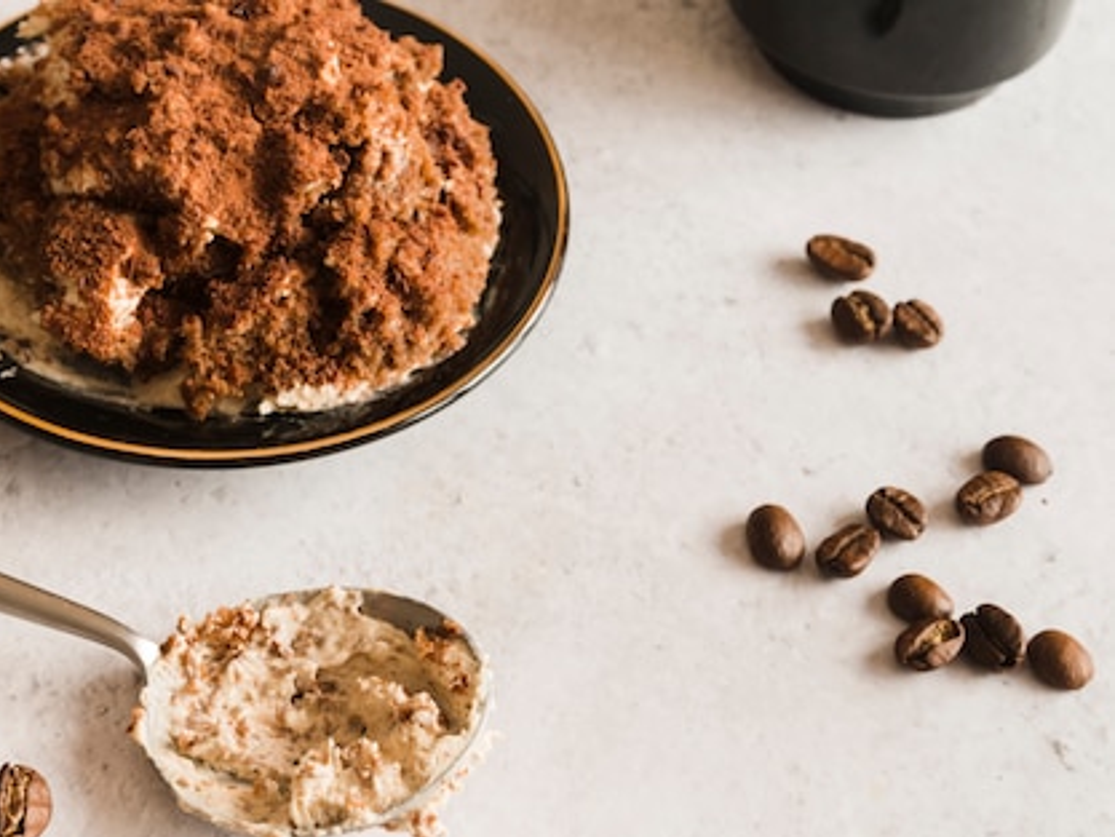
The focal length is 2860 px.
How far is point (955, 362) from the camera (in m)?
0.493
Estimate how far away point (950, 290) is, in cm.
50.4
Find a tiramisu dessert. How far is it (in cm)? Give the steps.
Location: (311, 718)
Edge pixels: (135, 715), (479, 720)
Size in pixels = √((479 − 135)² + (720 − 715)²) = 344 px
Actual size ≈ 5.2 cm
Distance = focal length × actual size / size in pixels = 2860 × 5.2 / 344 = 43.2 cm
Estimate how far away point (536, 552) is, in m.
0.463
